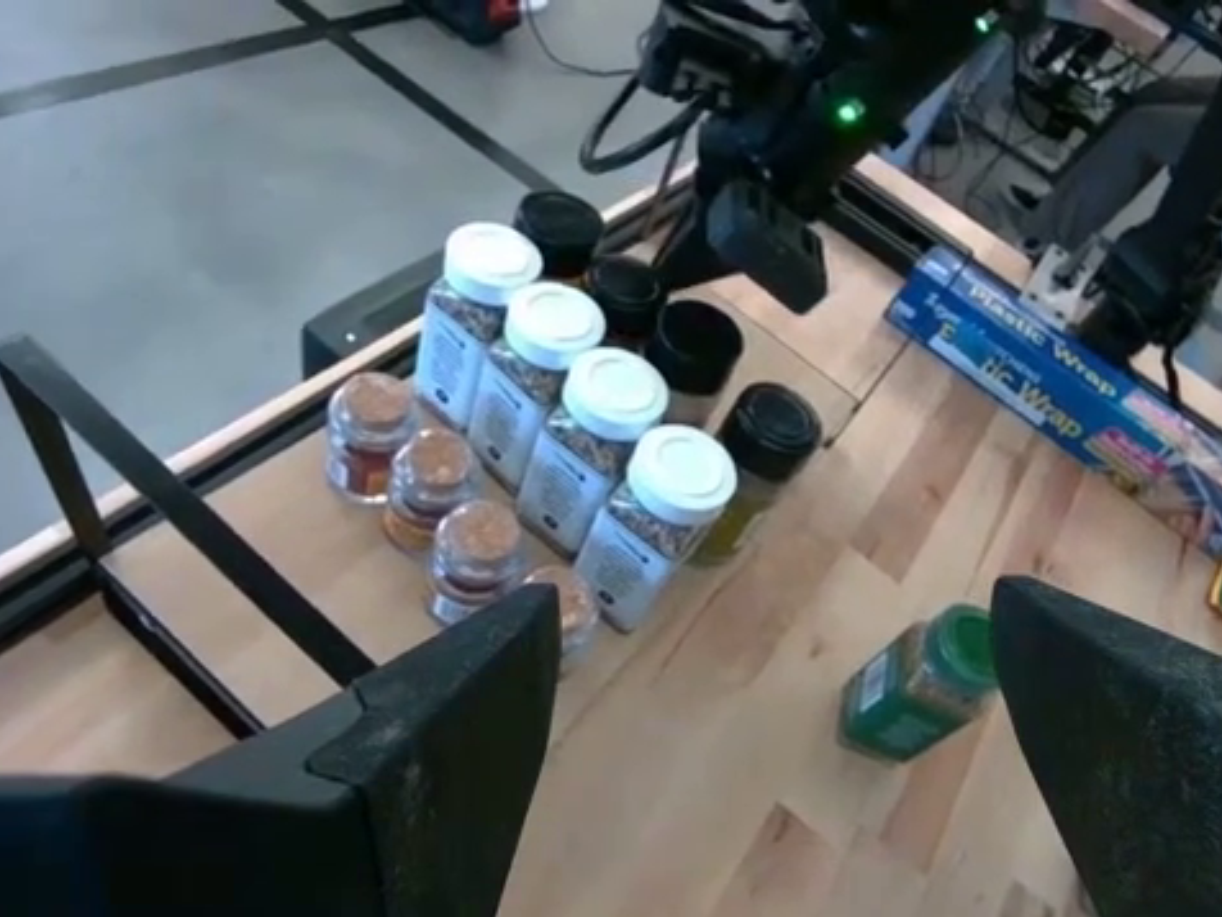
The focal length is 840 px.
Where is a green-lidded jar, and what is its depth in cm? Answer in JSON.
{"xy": [922, 689], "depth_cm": 41.1}
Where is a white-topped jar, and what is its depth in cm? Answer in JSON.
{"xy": [494, 260], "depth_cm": 38.7}
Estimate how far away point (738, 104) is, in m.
0.354
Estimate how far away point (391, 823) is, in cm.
6.2
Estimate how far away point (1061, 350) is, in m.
0.688
